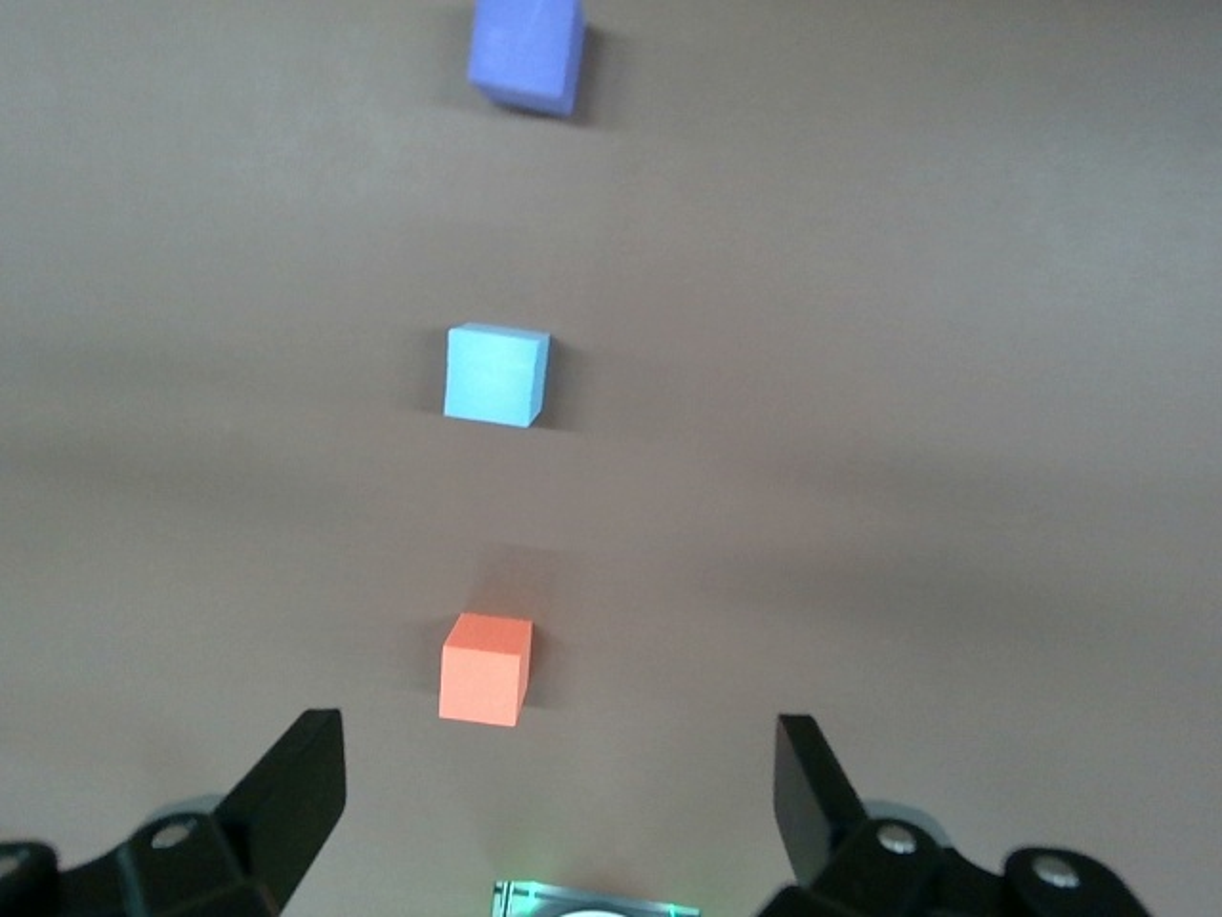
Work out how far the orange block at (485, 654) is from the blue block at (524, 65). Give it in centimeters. 40.8 cm.
